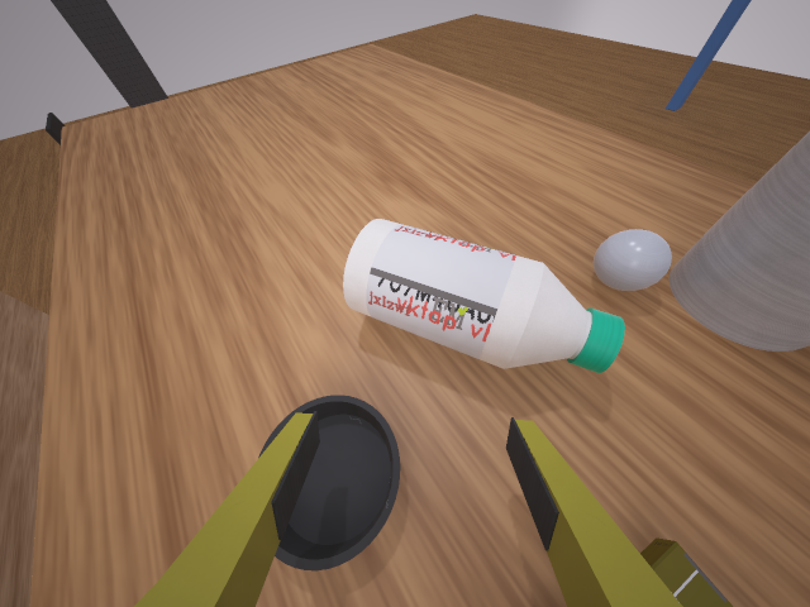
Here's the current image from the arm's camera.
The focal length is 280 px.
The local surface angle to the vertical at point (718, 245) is 2°.
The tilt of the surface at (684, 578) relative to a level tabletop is 0°.
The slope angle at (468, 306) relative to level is 43°.
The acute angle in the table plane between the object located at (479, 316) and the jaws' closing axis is 24°.
